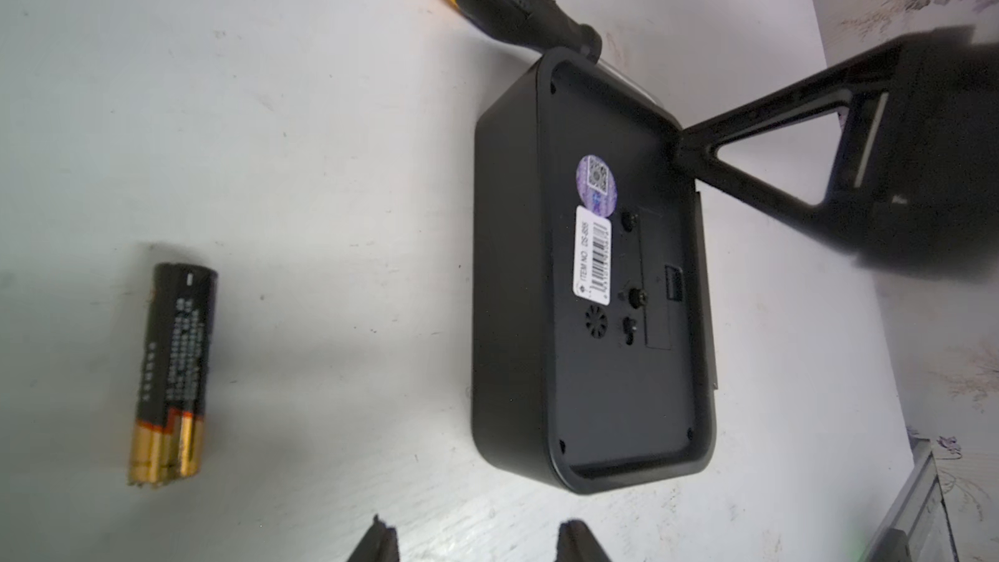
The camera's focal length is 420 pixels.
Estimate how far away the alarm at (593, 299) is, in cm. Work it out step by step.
True span ≈ 14.6 cm
Edges: (593, 62), (593, 491)
Span in pixels = 491 - 62 = 429 px
Depth = focal length · true span / span in pixels = 420 · 14.6 / 429 = 14.3 cm
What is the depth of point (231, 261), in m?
0.12
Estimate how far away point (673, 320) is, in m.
0.18
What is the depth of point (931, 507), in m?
0.51
